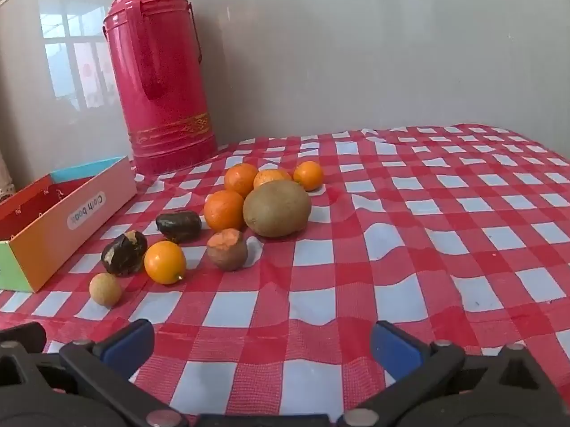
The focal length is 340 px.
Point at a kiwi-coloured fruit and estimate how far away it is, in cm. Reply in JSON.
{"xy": [276, 209], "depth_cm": 26.3}
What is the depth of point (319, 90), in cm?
56.2
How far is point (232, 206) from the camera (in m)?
0.282
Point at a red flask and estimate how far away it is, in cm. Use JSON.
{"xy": [149, 25], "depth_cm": 39.2}
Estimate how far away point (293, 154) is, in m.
0.471
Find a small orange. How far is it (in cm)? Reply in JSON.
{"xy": [166, 264], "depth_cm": 23.3}
